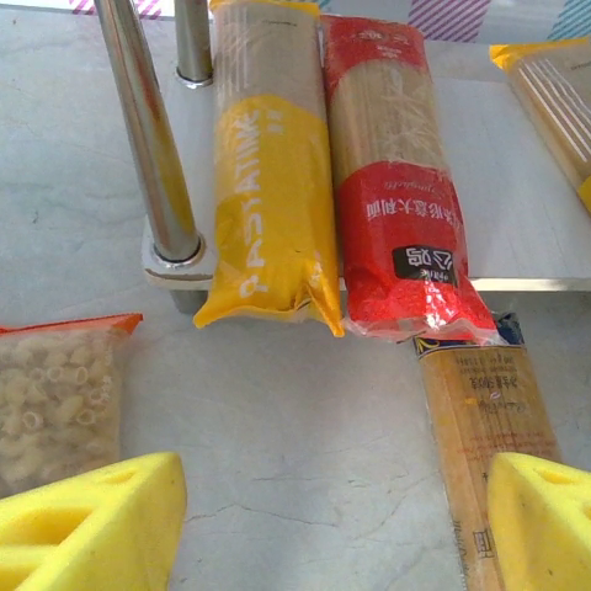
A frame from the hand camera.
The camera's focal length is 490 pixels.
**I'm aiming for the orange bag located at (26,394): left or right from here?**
Left.

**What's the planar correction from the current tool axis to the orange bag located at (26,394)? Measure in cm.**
16.1 cm to the left, then 8.4 cm down.

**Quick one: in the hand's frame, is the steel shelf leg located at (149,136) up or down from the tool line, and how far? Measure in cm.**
4.5 cm up.

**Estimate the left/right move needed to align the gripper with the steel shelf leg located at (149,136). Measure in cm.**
7.6 cm to the left.

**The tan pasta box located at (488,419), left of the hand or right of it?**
Right.

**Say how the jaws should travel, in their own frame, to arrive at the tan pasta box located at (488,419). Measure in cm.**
9.4 cm to the right, then 12.4 cm down, then 16.4 cm forward.

